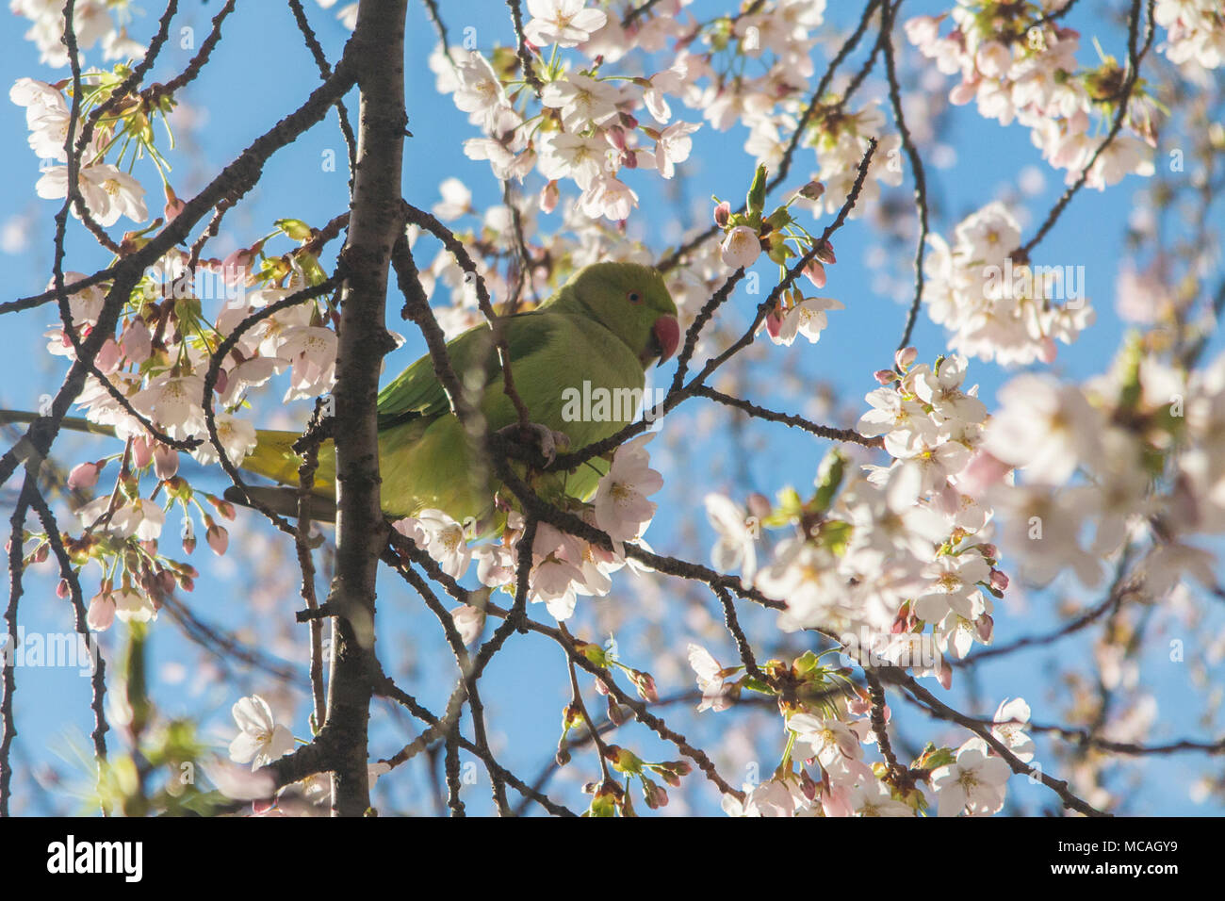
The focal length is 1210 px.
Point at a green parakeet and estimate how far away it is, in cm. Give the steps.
Pixel: (544, 380)
Edge pixels: (0, 419), (672, 317)
Span in the image = √((672 - 0)² + (419 - 317)²) = 680 px
Physical span ≈ 29.0 cm
Distance from the camera = focal length × physical span / span in the image = 1210 × 29.0 / 680 = 51.6 cm
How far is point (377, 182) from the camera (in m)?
0.381
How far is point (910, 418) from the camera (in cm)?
40.3
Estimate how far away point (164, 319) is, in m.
0.392
